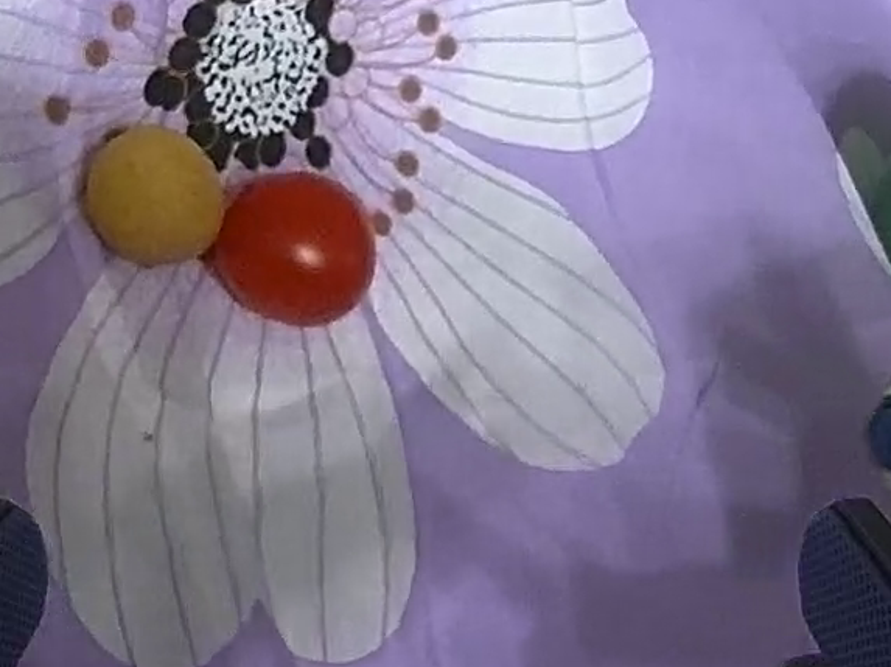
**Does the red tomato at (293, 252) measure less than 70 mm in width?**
Yes

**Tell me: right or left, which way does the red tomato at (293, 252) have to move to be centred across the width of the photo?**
right

